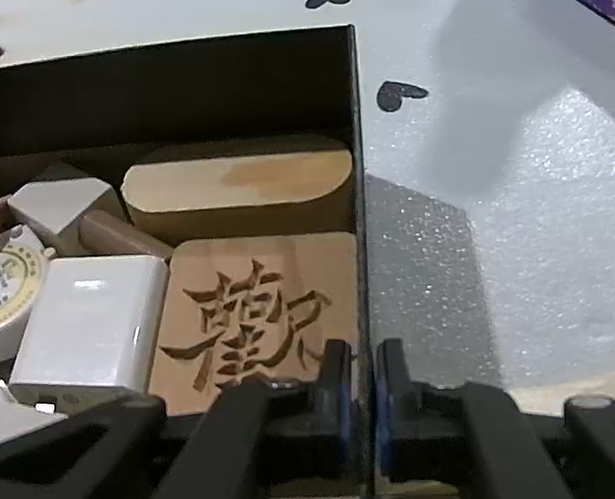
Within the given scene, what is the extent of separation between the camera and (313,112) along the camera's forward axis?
0.798ft

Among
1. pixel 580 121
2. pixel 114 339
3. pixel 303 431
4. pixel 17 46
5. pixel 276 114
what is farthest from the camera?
pixel 17 46

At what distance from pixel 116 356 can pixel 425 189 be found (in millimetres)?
135

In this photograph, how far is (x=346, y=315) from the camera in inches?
7.62

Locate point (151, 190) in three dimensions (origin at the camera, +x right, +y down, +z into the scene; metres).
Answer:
(-0.057, -0.021, 0.236)

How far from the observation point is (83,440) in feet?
0.26

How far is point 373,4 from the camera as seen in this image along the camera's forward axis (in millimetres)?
369

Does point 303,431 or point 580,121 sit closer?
point 303,431

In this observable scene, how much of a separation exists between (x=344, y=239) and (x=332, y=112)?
0.06 metres

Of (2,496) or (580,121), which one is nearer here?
(2,496)

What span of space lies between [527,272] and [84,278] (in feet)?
0.49

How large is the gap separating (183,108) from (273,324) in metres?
0.10

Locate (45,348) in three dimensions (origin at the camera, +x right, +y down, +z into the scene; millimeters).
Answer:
(-80, 31, 190)

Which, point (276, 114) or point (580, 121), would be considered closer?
point (276, 114)

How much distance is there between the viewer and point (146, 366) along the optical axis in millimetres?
189

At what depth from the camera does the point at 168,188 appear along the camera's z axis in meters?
0.24

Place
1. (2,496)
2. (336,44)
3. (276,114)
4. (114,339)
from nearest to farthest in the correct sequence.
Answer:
(2,496), (114,339), (336,44), (276,114)

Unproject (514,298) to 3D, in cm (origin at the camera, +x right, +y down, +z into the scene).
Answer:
(6.9, 1.7, 21.4)

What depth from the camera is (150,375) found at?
0.620ft

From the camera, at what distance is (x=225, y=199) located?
229mm

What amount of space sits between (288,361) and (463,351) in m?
0.06

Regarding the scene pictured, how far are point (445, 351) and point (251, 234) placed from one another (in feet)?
0.25

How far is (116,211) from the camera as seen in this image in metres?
0.25
